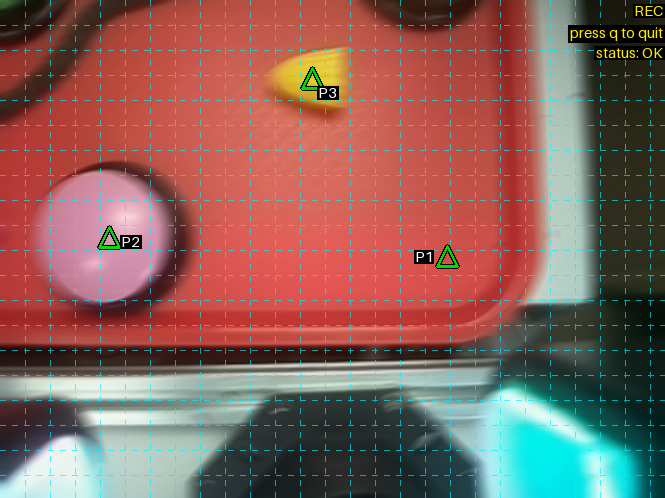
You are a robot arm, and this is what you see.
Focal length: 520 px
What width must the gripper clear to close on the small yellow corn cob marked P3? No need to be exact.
Approximately 3 centimeters
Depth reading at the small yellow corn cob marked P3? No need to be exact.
Approximately 29 centimeters
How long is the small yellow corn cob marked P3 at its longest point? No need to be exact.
Approximately 4 centimeters
